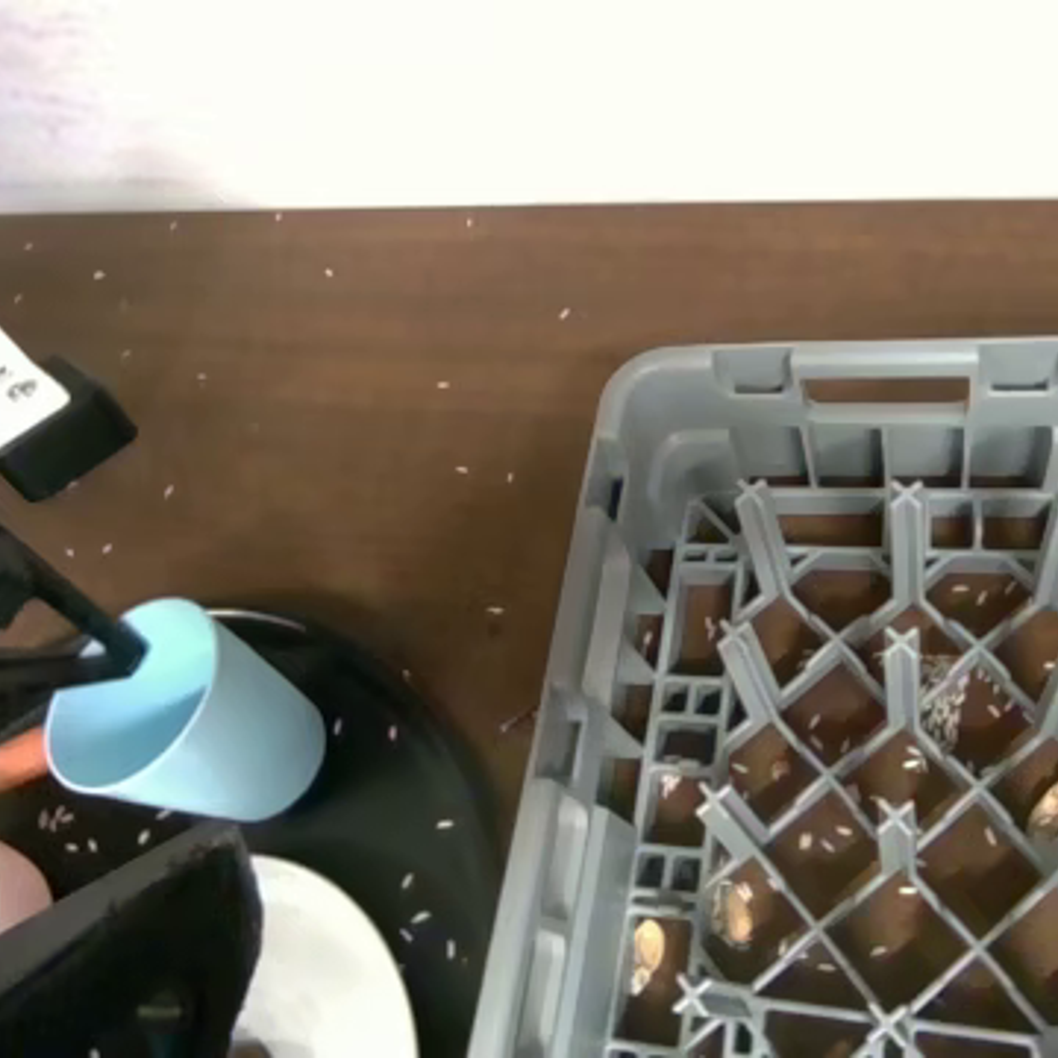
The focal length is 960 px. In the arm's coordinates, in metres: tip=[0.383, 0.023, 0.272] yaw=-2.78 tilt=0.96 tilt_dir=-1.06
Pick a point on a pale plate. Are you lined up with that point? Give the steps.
Pale plate: at (324, 1000)
Going straight down, the gripper lands at: (839, 1015)
Gap right in the picture ≈ -0.199 m
Gap up in the picture ≈ 0.006 m
Picture right, in the arm's axes = (cos(yaw), sin(yaw)) = (cos(-2.78), sin(-2.78)) = (-0.935, -0.354)
Picture up, in the arm's axes = (-sin(yaw), cos(yaw)) = (0.354, -0.935)
Move = gap right × picture right + gap up × picture up = -0.199 × (-0.935, -0.354) + 0.006 × (0.354, -0.935) = (0.188, 0.065) m
New position = tip + move = (0.383, 0.023) + (0.188, 0.065) = (0.571, 0.088) m
Distance to move = √(0.188² + 0.065²) = 0.199 m
Lined up (within 0.02 m)? 0.199 ≥ 0.02, so no
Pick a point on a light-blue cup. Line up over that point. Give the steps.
Light-blue cup: at (189, 736)
Going straight down, the gripper lands at: (839, 1015)
Gap right in the picture ≈ -0.225 m
Gap up in the picture ≈ 0.089 m
Picture right, in the arm's axes = (cos(yaw), sin(yaw)) = (cos(-2.78), sin(-2.78)) = (-0.935, -0.354)
Picture up, in the arm's axes = (-sin(yaw), cos(yaw)) = (0.354, -0.935)
Move = gap right × picture right + gap up × picture up = -0.225 × (-0.935, -0.354) + 0.089 × (0.354, -0.935) = (0.242, -0.004) m
New position = tip + move = (0.383, 0.023) + (0.242, -0.004) = (0.625, 0.019) m
Distance to move = √(0.242² + (-0.004)²) = 0.242 m
Lined up already (within 0.02 m)? 0.242 ≥ 0.02, so no
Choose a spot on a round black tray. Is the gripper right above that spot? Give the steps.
Round black tray: at (392, 833)
Going straight down, the gripper lands at: (839, 1015)
Gap right in the picture ≈ -0.180 m
Gap up in the picture ≈ 0.069 m
Picture right, in the arm's axes = (cos(yaw), sin(yaw)) = (cos(-2.78), sin(-2.78)) = (-0.935, -0.354)
Picture up, in the arm's axes = (-sin(yaw), cos(yaw)) = (0.354, -0.935)
Move = gap right × picture right + gap up × picture up = -0.180 × (-0.935, -0.354) + 0.069 × (0.354, -0.935) = (0.193, -0.001) m
New position = tip + move = (0.383, 0.023) + (0.193, -0.001) = (0.576, 0.022) m
Distance to move = √(0.193² + (-0.001)²) = 0.193 m
Lined up (within 0.02 m)? 0.193 ≥ 0.02, so no
